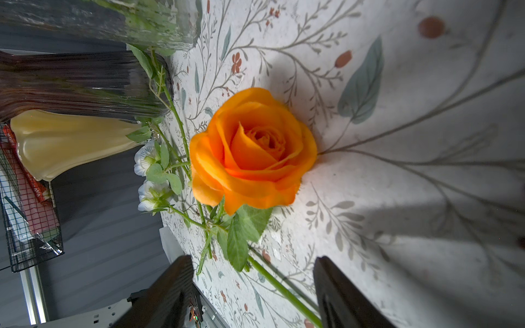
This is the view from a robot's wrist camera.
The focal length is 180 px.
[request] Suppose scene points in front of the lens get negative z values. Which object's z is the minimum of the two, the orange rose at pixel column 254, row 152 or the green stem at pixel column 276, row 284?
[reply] The green stem.
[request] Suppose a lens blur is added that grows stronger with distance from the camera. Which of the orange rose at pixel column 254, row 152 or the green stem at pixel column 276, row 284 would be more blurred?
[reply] The green stem.
